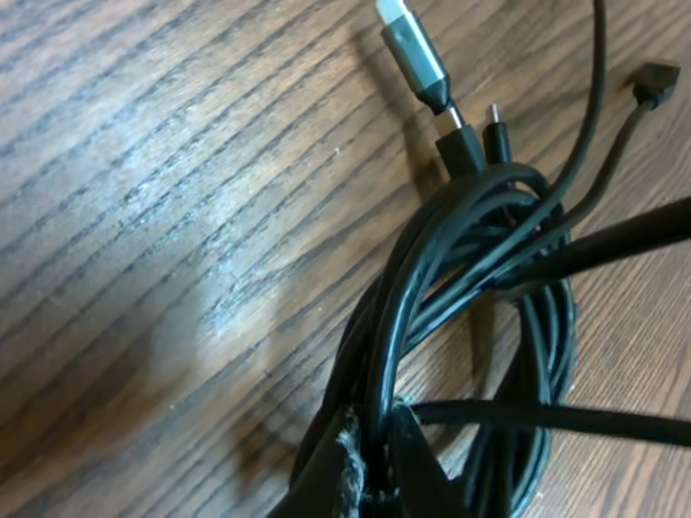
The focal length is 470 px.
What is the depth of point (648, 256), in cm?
21.9
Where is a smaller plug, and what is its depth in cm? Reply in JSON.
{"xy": [655, 78], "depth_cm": 22.0}
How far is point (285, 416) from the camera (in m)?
0.130
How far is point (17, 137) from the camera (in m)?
0.104
